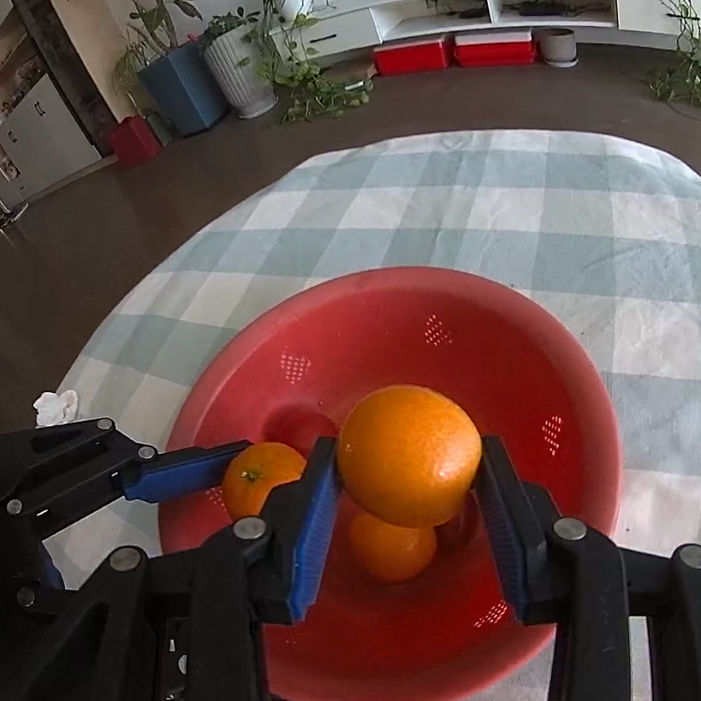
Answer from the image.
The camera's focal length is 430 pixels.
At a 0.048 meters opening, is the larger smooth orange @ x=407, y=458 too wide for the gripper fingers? No.
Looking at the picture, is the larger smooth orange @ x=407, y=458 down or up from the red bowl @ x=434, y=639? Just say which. up
